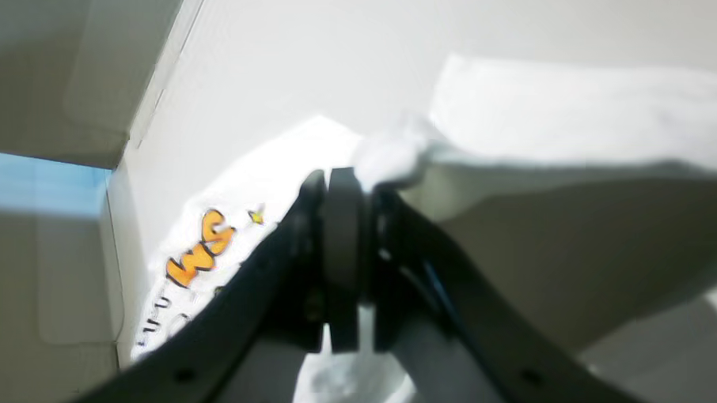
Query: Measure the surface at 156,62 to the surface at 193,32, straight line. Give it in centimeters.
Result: About 12.0cm.
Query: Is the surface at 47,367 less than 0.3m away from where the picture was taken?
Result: Nope.
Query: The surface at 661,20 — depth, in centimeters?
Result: Somewhere near 17.7cm.
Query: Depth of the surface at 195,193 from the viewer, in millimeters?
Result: The camera is 513mm from the surface at 195,193.
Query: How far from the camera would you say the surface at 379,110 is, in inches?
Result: Close to 11.7in.
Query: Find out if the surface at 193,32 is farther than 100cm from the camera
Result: Nope.
